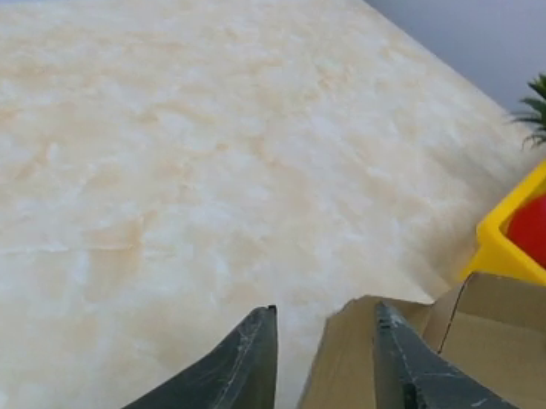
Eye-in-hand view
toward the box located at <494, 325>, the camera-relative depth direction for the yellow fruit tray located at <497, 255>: closer
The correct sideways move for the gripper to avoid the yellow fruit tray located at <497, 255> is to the left.
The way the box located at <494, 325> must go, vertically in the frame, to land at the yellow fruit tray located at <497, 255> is up.
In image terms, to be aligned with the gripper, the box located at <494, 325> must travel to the left.
